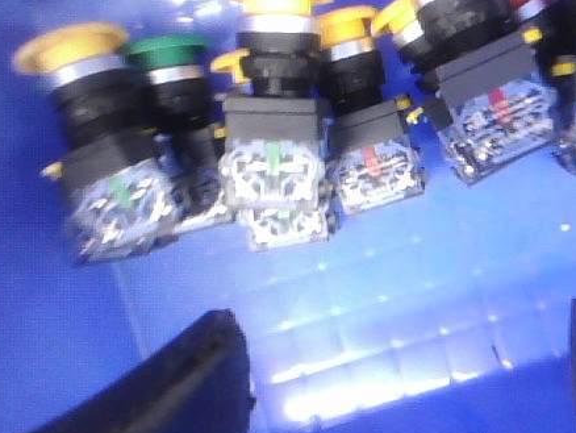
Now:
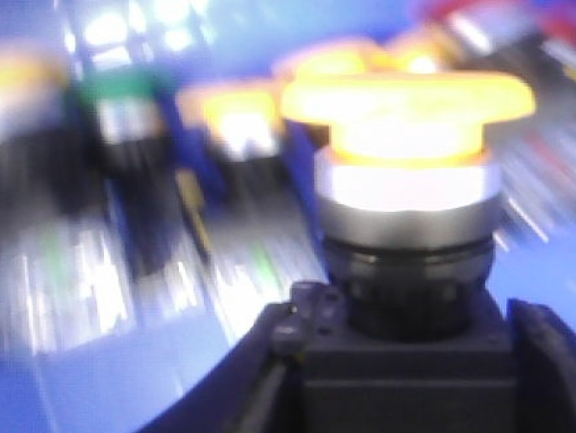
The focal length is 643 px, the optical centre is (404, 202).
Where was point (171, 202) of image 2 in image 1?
[208, 146]
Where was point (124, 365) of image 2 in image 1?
[187, 272]
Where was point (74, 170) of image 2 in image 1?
[129, 119]
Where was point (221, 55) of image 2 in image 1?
hidden
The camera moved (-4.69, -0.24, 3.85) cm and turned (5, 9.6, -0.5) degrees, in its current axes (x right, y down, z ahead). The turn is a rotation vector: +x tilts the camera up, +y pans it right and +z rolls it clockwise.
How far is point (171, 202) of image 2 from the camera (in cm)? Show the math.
Same point in image 1: (208, 146)
Lens distortion: small
Corrected for the turn = (208, 146) rotated by (-5, -9.6, 0.5) degrees = (84, 198)
Shift in x = 84 - 171 = -87 px
Pixels from centre = 84 - 404 = -320 px
Depth = (focal length * move right - pixels from centre * move ahead) / shift = (643 * (-4.69) - (-320) * 3.85) / (-87) = (-3015.67 - (-1232)) / (-87) = -1783.67 / (-87) = 20.5 cm
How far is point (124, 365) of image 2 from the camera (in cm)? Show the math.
Same point in image 1: (187, 272)
Lens distortion: small
Corrected for the turn = (187, 272) rotated by (-5, -9.6, 0.5) degrees = (53, 335)
Shift in x = 53 - 124 = -71 px
Pixels from centre = 53 - 404 = -351 px
Depth = (focal length * move right - pixels from centre * move ahead) / shift = (643 * (-4.69) - (-351) * 3.85) / (-71) = (-3015.67 - (-1351.35)) / (-71) = -1664.32 / (-71) = 23.4 cm
